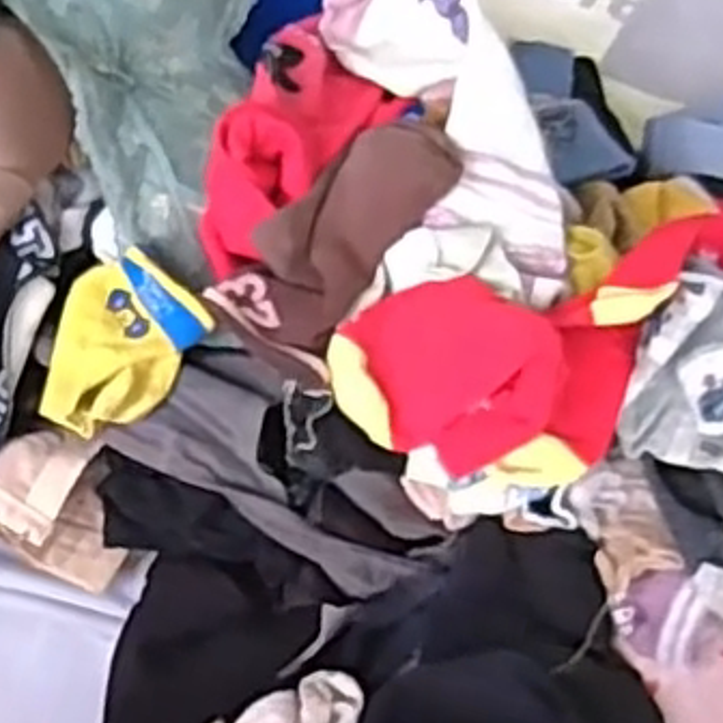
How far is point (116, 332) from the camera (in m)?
0.567
